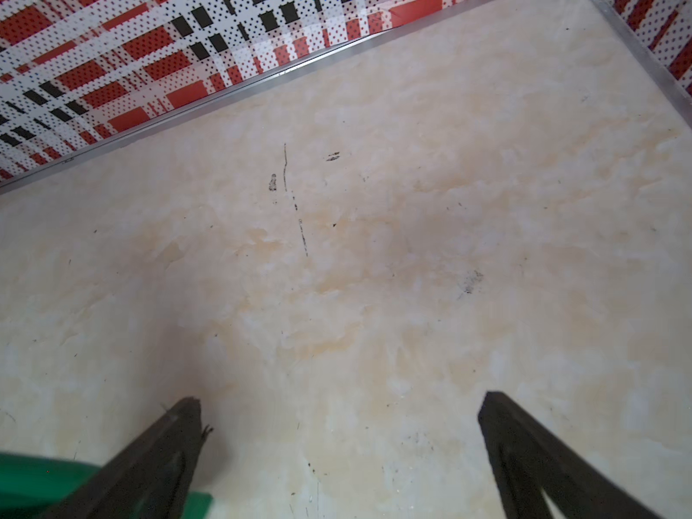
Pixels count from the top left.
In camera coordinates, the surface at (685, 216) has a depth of 0.224 meters.
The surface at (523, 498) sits 0.081 meters from the camera.
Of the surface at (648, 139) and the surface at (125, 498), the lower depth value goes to the surface at (125, 498).
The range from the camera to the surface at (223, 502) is 0.240 meters.
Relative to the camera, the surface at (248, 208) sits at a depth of 0.332 meters.
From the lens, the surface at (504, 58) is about 0.311 meters away.
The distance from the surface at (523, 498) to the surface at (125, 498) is 0.098 meters.
